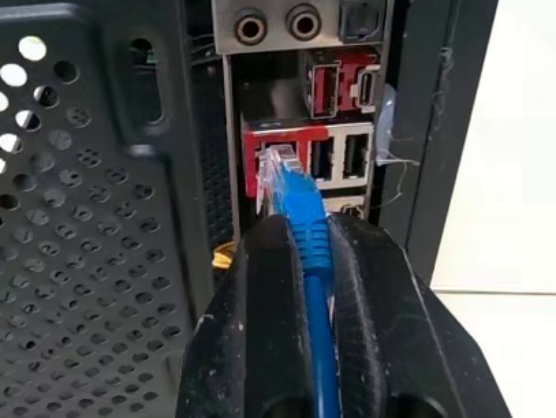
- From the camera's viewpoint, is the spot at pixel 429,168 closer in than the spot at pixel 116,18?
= Nope
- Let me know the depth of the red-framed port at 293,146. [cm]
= 13.5
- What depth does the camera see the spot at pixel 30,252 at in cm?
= 13.8
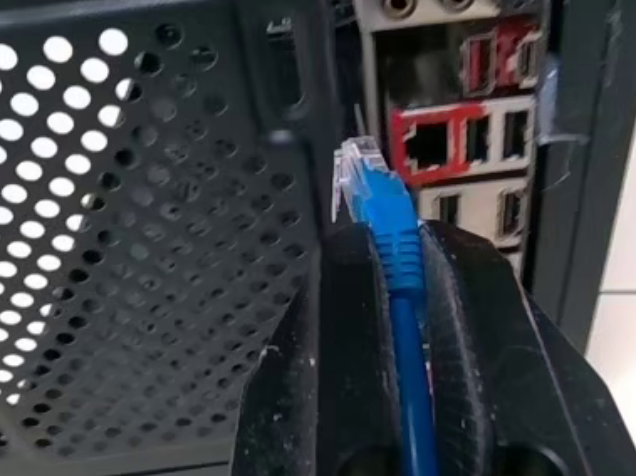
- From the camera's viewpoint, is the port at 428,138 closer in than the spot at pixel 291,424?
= Nope
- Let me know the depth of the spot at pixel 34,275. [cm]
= 16.2
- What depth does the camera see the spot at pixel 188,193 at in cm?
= 15.1
